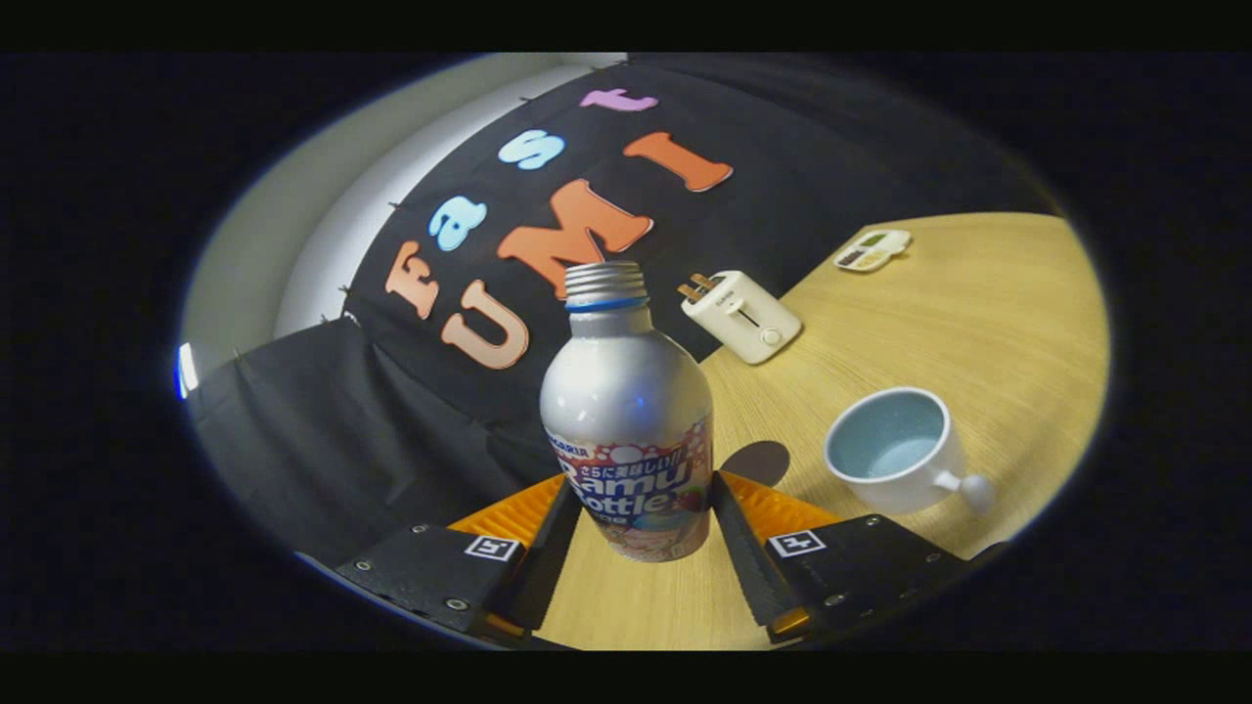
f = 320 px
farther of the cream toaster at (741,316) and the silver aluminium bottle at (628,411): cream toaster
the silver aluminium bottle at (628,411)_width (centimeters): 6.3
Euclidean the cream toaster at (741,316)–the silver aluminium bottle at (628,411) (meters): 0.455
